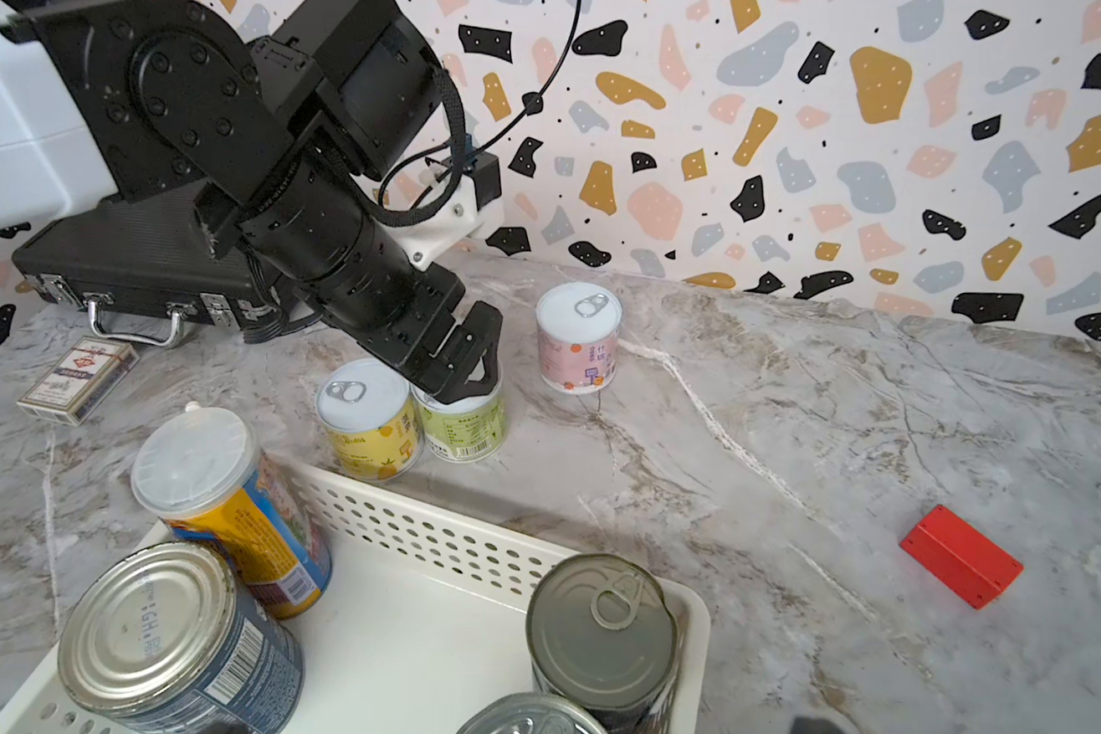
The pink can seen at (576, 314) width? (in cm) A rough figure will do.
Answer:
7 cm
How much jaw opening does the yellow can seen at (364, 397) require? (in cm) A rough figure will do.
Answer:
7 cm
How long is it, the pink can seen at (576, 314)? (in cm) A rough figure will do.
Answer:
9 cm
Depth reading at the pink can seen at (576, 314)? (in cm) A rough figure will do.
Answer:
50 cm
